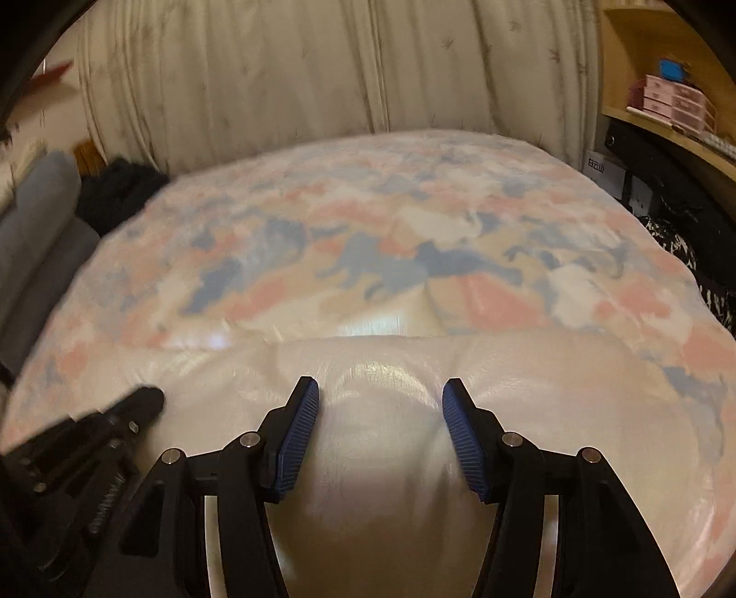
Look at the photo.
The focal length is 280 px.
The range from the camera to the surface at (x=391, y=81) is 933 millimetres.
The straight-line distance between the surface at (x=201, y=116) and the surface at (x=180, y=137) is 162 millimetres.
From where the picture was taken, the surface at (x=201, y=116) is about 936 millimetres away.
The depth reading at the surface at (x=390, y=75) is 915 millimetres.
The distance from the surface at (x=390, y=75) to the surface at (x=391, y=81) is 27 millimetres.
